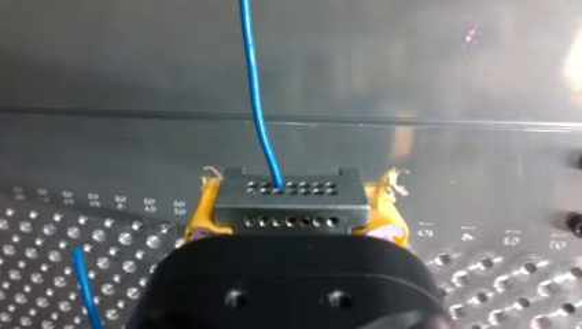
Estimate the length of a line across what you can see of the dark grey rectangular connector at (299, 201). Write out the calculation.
Real size: about 4.3 cm
Endpoints: (217, 201), (365, 201)
Apparent size = 365 - 217 = 148 px
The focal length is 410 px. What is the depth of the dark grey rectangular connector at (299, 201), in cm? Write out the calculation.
Distance from the camera = focal length * real size / apparent size = 410 * 4.3 / 148 = 11.9 cm
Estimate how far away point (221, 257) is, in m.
0.08
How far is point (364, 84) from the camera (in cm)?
19.8
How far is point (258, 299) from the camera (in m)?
0.07
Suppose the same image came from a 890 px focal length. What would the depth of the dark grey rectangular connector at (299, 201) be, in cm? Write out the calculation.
Distance from the camera = focal length * real size / apparent size = 890 * 4.3 / 148 = 25.9 cm
